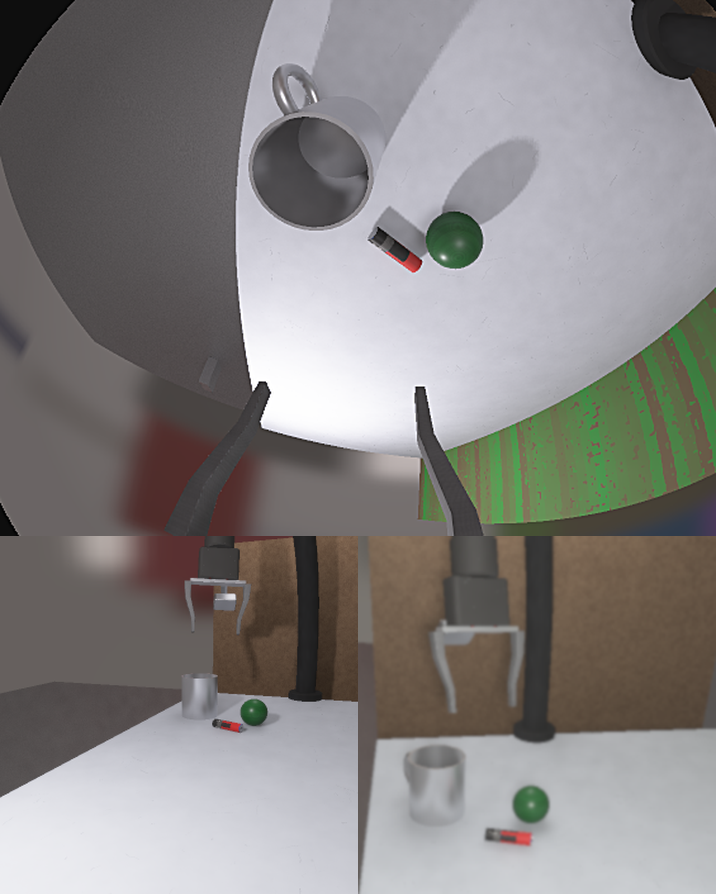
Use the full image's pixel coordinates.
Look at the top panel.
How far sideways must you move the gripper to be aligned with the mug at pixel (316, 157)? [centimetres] Probably 4.1 centimetres left.
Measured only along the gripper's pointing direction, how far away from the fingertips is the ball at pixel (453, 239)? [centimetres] It's 12.7 centimetres.
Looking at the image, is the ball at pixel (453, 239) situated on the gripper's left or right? Easy: right.
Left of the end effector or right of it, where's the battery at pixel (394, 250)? For the battery at pixel (394, 250), it's right.
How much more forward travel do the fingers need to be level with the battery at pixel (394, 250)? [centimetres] Approx. 17.5 centimetres.
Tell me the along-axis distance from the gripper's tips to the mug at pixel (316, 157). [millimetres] Estimated 163 millimetres.
